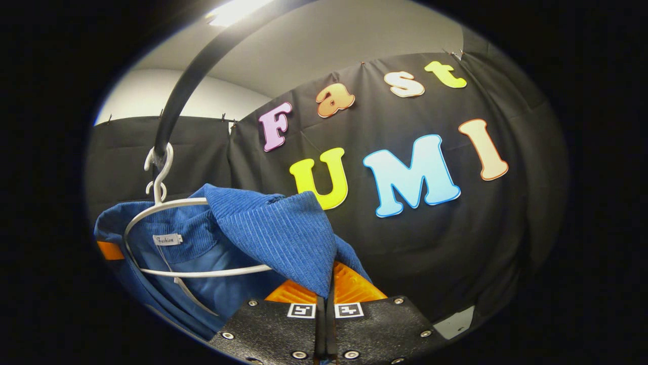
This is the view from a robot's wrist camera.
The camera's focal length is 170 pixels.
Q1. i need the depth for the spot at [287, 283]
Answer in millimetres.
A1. About 95 mm from the camera.

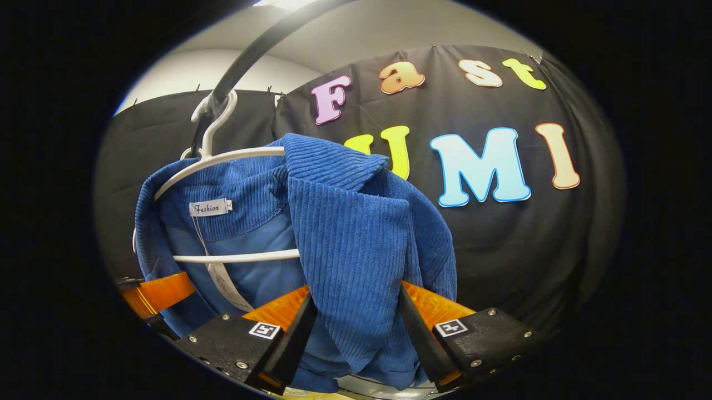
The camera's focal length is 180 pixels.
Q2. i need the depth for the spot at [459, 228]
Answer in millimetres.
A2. About 604 mm from the camera.

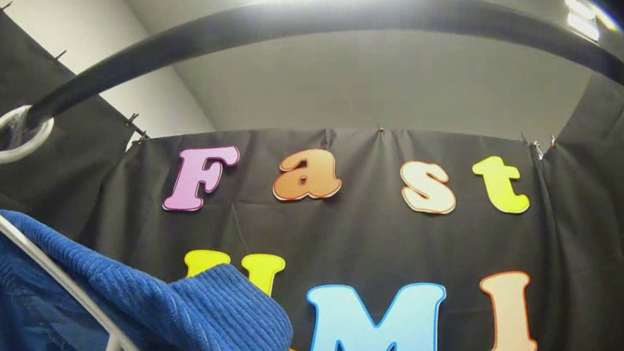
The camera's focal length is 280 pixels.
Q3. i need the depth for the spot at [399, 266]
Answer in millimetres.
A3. About 688 mm from the camera.

